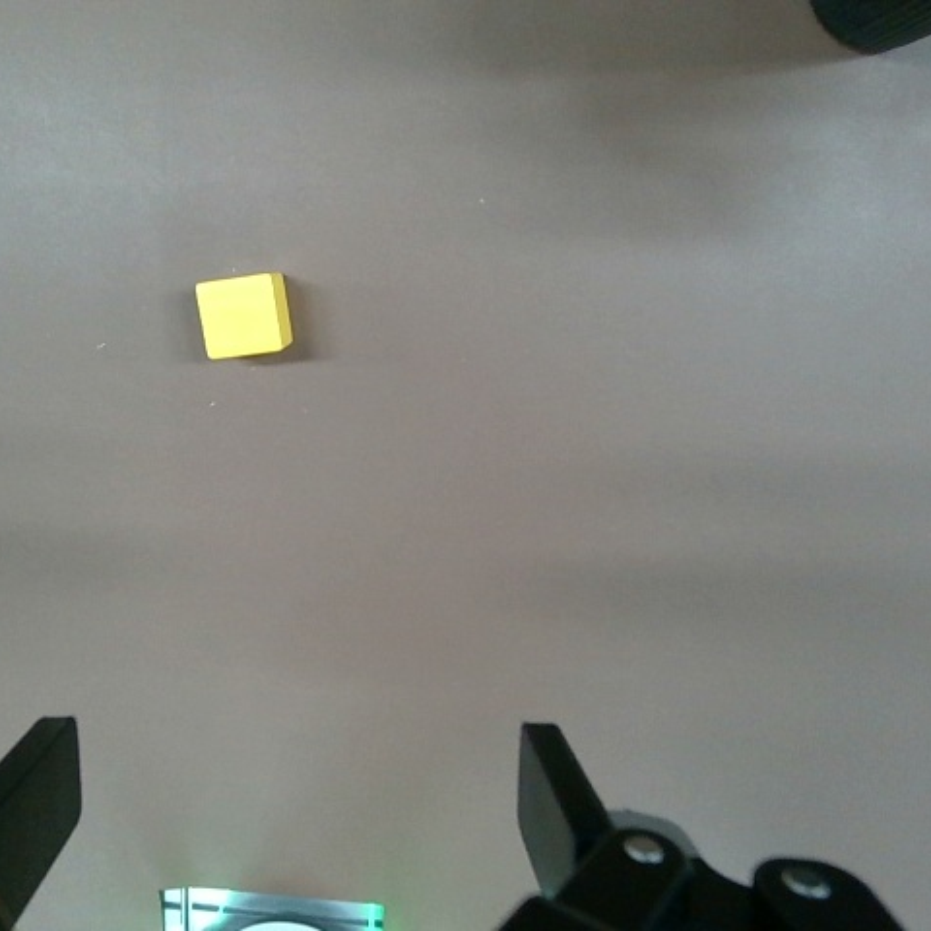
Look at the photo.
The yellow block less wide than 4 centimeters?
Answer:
no
